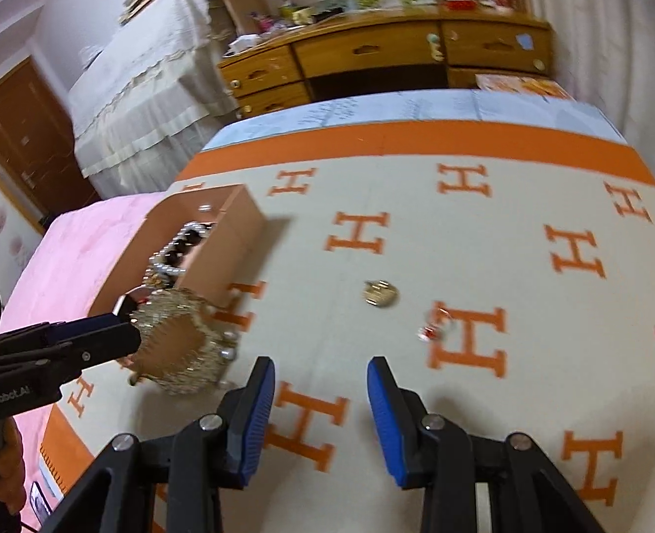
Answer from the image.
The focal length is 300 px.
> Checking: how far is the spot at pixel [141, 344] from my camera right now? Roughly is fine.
166 millimeters or so.
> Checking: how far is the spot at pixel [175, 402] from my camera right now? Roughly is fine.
190 millimeters or so.
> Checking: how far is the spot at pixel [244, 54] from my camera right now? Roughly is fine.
893 millimeters or so.
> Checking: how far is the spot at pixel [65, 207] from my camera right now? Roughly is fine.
2175 millimeters or so.
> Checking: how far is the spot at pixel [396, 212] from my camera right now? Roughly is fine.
239 millimeters or so.
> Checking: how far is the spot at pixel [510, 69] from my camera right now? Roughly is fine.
644 millimeters or so.
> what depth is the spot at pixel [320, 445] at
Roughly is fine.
About 147 millimeters from the camera.
